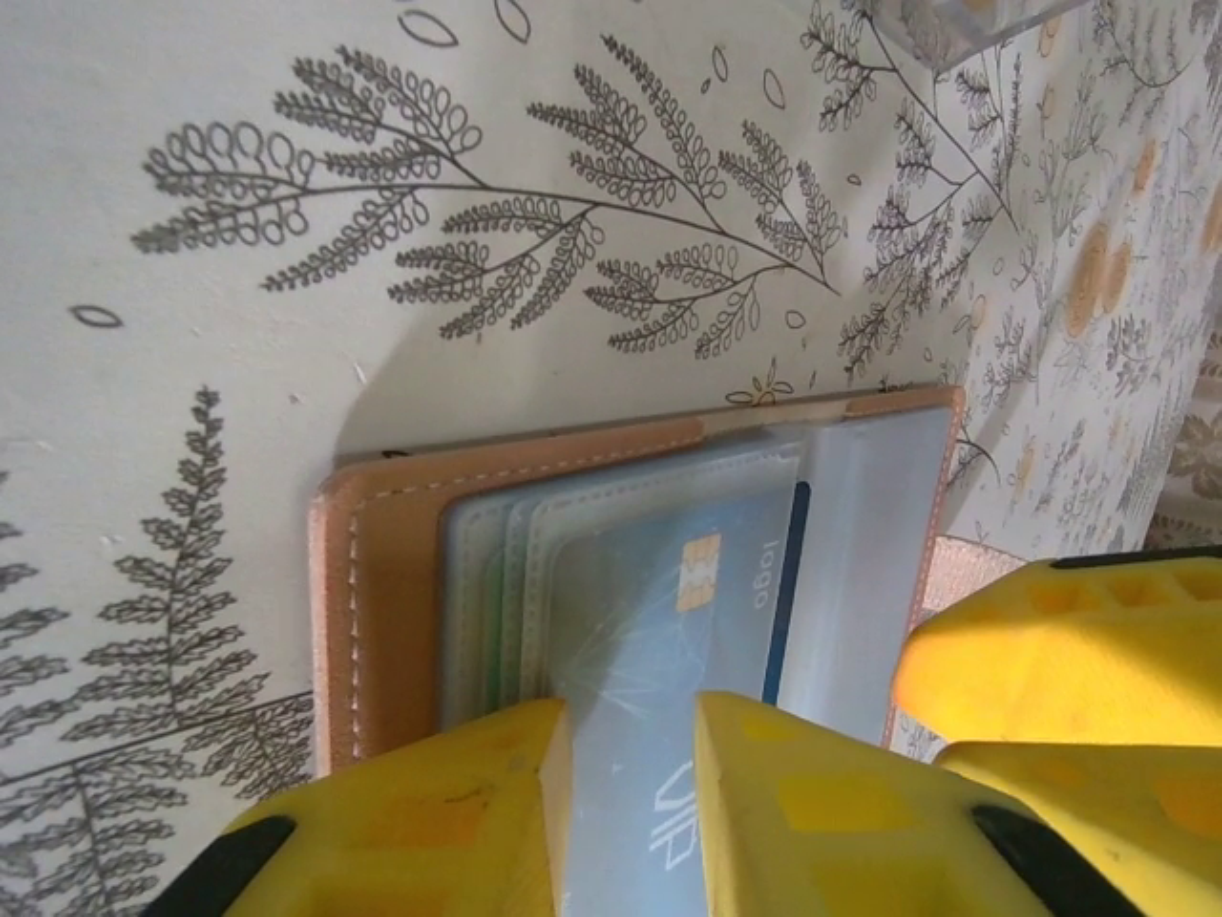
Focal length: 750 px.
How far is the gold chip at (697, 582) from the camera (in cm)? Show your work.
Real size ≈ 1.1 cm
Edges: (695, 608), (701, 537)
Size in the image = √((701 − 695)² + (608 − 537)²) = 71 px
Depth = focal length × real size ÷ size in the image = 750 × 1.1 ÷ 71 = 11.6 cm
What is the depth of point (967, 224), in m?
0.170
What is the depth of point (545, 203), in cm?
8.5
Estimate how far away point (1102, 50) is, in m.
0.205
